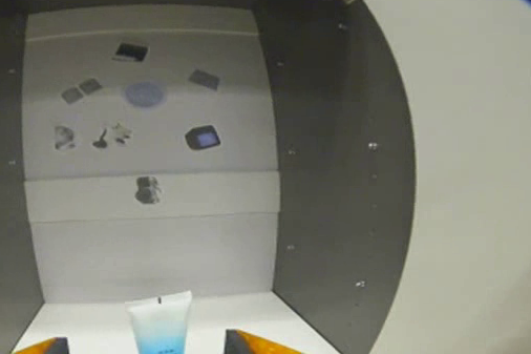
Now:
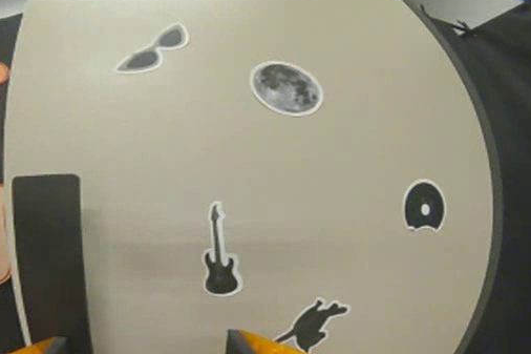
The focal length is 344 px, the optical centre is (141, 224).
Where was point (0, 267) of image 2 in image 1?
out of view
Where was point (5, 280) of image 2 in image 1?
out of view
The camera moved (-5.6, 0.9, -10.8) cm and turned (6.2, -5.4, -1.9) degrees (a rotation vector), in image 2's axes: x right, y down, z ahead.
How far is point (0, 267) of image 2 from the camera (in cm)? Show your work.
Match in image 1: out of view, so can't triangulate
Estimated depth ≈ 67.6 cm
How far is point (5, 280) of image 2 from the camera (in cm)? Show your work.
Match in image 1: out of view, so can't triangulate
Estimated depth ≈ 68.1 cm
